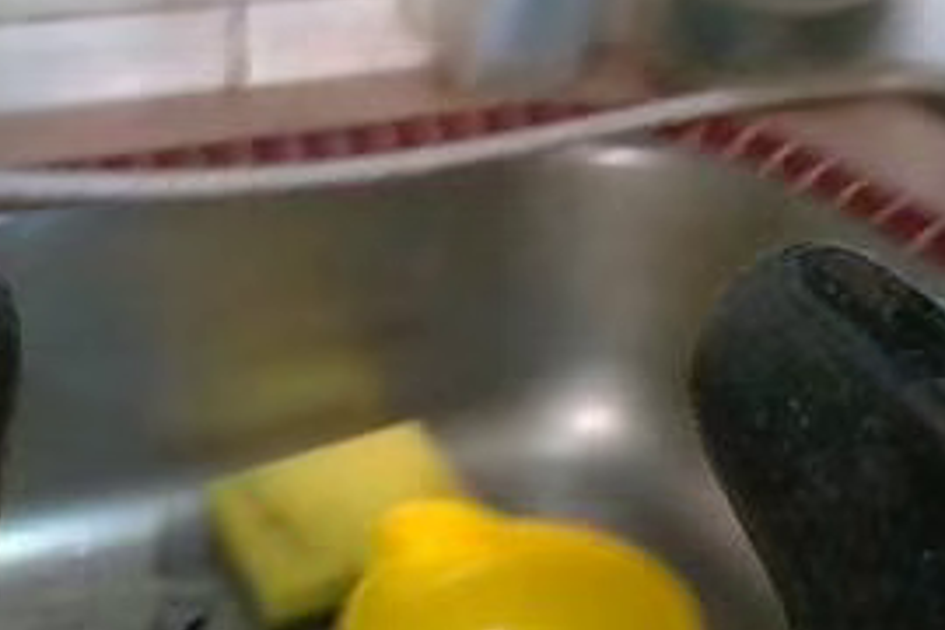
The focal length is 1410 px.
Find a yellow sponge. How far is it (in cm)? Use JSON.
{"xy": [295, 523], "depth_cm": 53.9}
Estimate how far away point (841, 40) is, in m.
0.560
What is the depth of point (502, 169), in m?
0.557
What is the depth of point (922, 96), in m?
0.585
